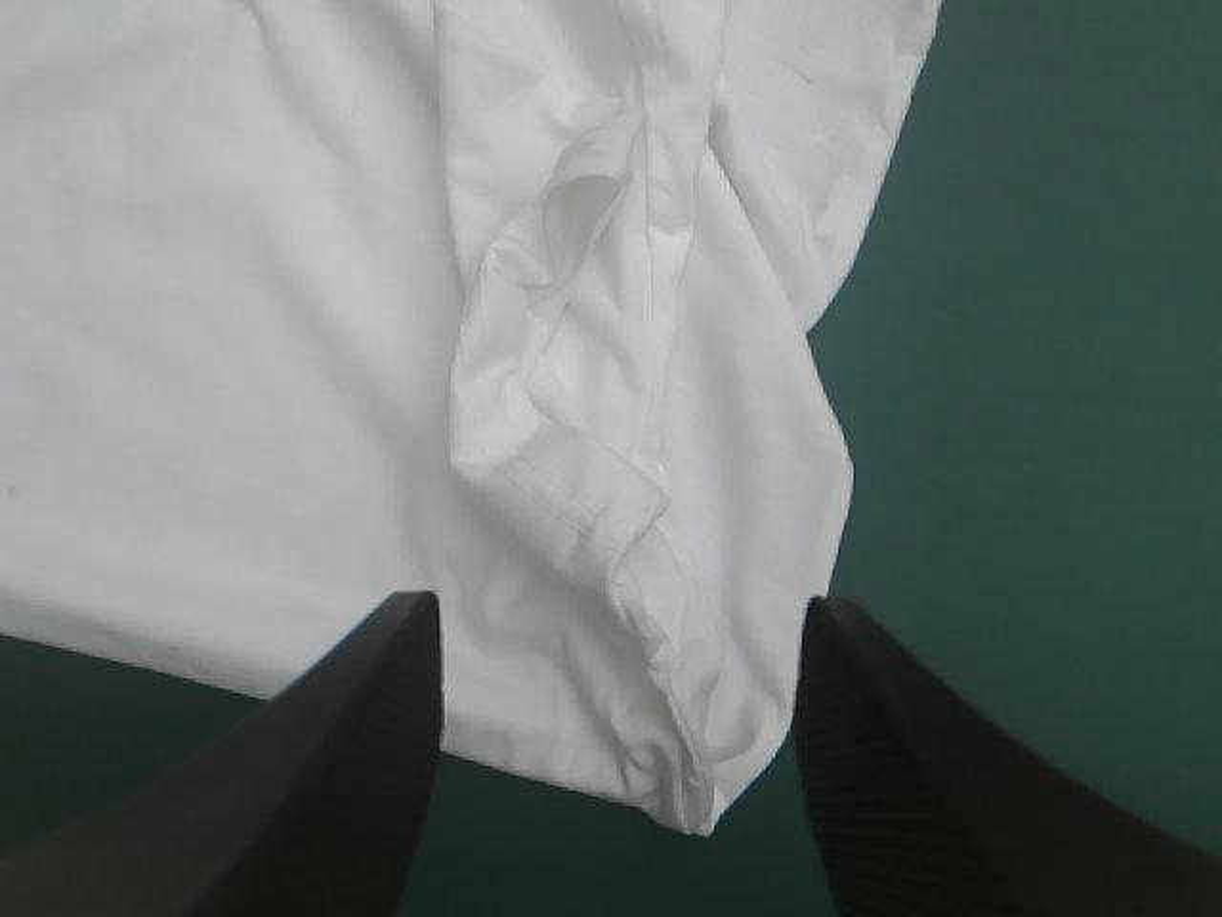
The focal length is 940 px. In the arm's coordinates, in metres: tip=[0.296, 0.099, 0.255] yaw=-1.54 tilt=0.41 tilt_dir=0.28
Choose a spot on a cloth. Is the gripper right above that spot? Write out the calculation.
Cloth: at (396, 295)
Spot straight below the gripper: (669, 536)
Error right in the picture ≈ -0.089 m
Error up in the picture ≈ 0.074 m
Picture right, in the arm's axes = (cos(yaw), sin(yaw)) = (cos(-1.54), sin(-1.54)) = (0.031, -1.000)
Picture up, in the arm's axes = (-sin(yaw), cos(yaw)) = (1.000, 0.031)
Move = error right × picture right + error up × picture up = -0.089 × (0.031, -1.000) + 0.074 × (1.000, 0.031) = (0.071, 0.091) m
New position = tip + move = (0.296, 0.099) + (0.071, 0.091) = (0.367, 0.190) m
Length of the move = √(0.071² + 0.091²) = 0.115 m
Lined up (within 0.02 m)? 0.115 ≥ 0.02, so no
